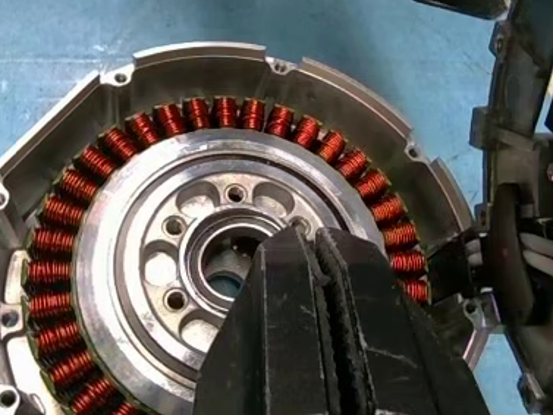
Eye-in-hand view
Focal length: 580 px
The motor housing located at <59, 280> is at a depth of 10.5 cm.
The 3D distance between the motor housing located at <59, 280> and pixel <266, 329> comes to 5.4 cm.
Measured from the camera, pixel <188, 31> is 17.0 cm away.
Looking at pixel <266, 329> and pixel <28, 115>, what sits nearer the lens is pixel <266, 329>.
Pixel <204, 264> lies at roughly 11.8 cm from the camera.
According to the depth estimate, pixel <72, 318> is 10.4 cm from the camera.
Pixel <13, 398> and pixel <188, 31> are 11.5 cm apart.
